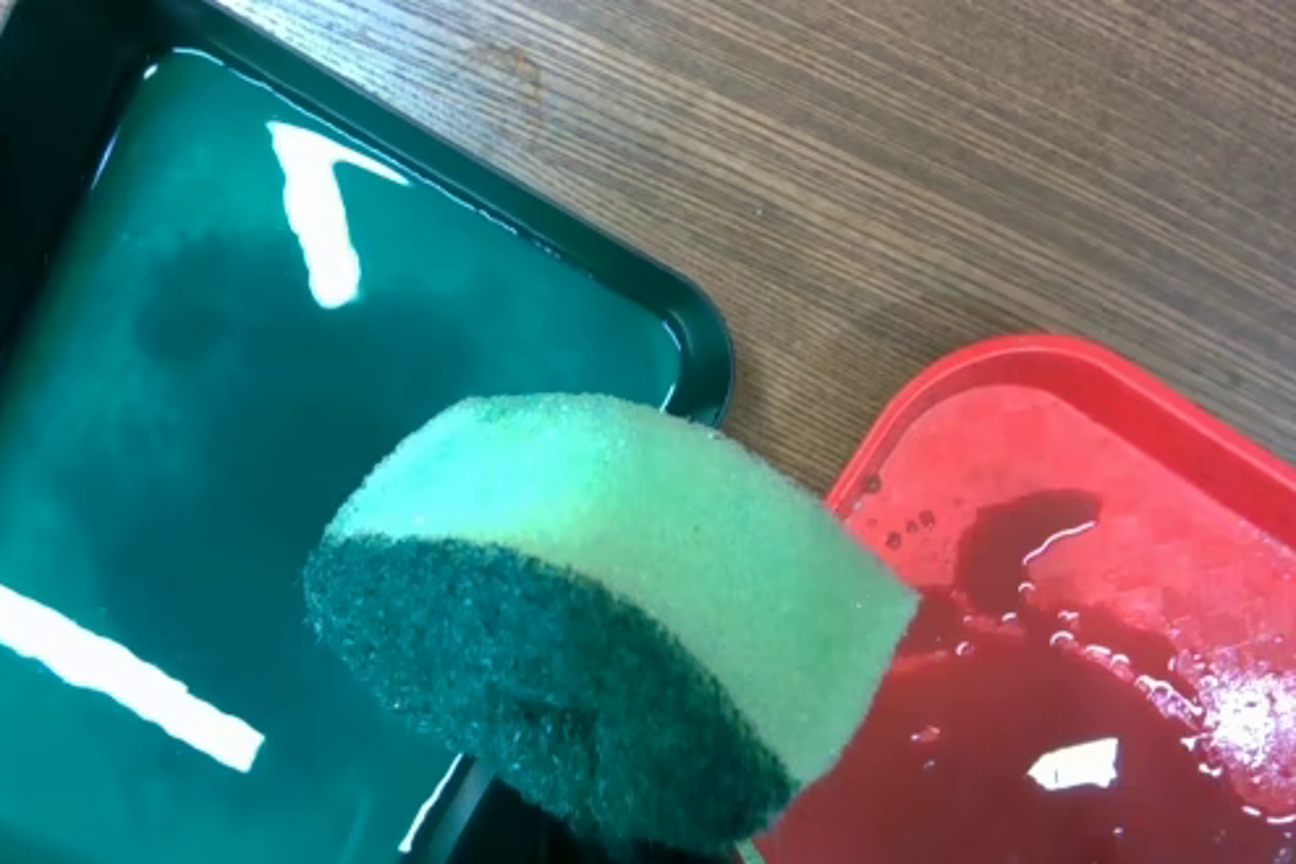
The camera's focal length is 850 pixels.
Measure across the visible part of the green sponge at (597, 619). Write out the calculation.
Physical span ≈ 3.5 cm
Edge pixels: (497, 772), (718, 435)
Apparent span = √((718 − 497)² + (772 − 435)²) = 403 px
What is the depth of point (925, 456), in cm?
24.5
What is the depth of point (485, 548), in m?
0.066
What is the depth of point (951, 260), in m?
0.240
